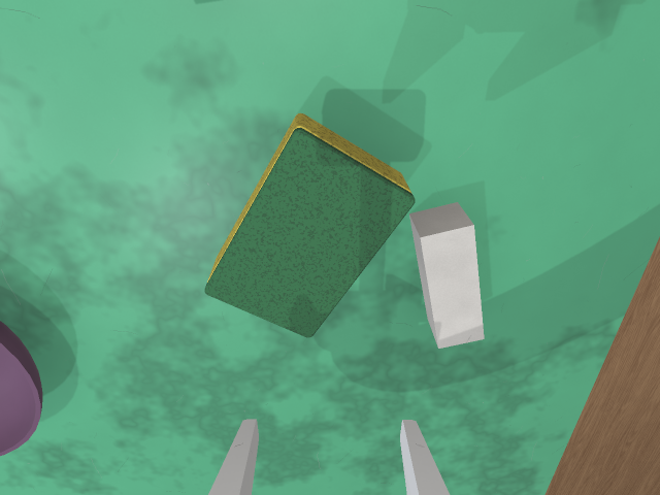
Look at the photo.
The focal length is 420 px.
range offset the block seen at [449, 273] behind pixel [300, 158] - 4.3 centimeters.
pixel [35, 162] z distance from camera - 22.3 centimeters.
range the block seen at [449, 273] to the sponge seen at [308, 229] - 8.4 centimeters.
pixel [317, 462] to pixel [627, 6] dist - 37.2 centimeters.
closest between pixel [317, 462] and the sponge seen at [308, 229] - The sponge seen at [308, 229].
excess range of pixel [167, 331] relative to pixel [318, 122] - 6.6 centimeters.
